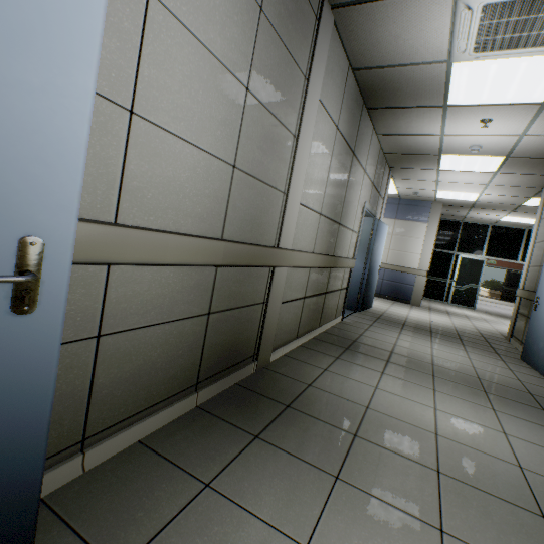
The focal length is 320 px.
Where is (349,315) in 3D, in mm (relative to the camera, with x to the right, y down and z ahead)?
(1554, 870, 6659)

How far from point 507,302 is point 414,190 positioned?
59.5 feet

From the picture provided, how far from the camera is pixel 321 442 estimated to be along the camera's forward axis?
207 cm

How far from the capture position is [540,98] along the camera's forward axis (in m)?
3.70

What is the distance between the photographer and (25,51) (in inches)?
30.5

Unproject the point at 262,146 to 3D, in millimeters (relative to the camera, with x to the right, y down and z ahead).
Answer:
(-72, -913, 2308)

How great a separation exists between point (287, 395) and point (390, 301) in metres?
8.65

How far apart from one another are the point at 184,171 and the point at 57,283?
92 centimetres

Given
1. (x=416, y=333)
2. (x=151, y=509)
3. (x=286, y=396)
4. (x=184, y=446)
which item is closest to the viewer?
(x=151, y=509)

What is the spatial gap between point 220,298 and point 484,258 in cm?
1321

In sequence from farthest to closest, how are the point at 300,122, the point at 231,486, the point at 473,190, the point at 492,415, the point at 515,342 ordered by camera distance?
the point at 473,190 → the point at 515,342 → the point at 492,415 → the point at 300,122 → the point at 231,486

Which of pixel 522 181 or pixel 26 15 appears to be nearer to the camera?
pixel 26 15

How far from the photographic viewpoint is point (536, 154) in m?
5.29

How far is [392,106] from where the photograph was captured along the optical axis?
4.41 m

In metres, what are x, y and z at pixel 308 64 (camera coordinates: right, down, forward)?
(0.30, -1.75, 2.69)

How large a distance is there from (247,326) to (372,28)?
9.68 ft

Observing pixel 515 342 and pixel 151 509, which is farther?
pixel 515 342

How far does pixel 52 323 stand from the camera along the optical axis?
974mm

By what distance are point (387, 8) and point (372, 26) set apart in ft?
0.81

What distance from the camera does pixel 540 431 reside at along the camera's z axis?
9.53 feet

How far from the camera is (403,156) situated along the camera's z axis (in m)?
6.41

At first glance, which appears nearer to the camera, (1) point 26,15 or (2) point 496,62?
(1) point 26,15

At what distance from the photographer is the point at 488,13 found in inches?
100
